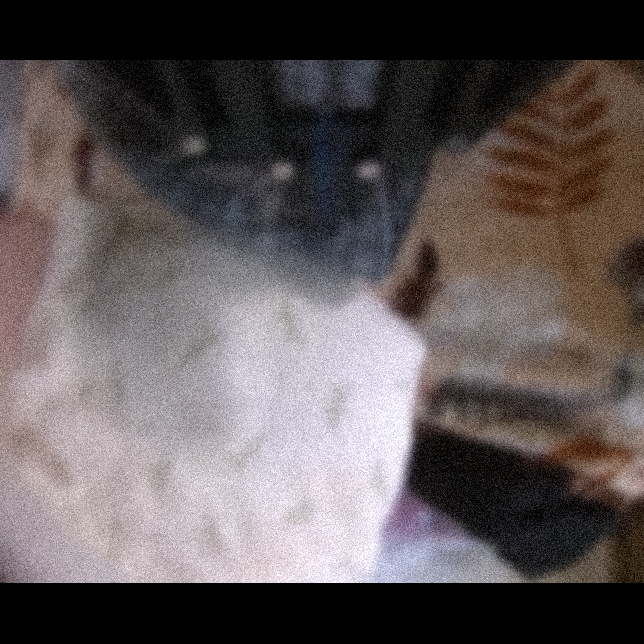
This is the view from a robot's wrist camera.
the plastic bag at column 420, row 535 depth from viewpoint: 21.0 cm
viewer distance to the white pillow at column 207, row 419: 13.0 cm
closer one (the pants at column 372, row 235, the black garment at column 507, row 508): the pants
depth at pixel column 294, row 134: 6.4 cm
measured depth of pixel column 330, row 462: 14.0 cm
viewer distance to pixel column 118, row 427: 12.7 cm
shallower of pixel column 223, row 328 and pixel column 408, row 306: pixel column 223, row 328
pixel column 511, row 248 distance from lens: 15.0 cm
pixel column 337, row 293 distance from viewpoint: 16.8 cm
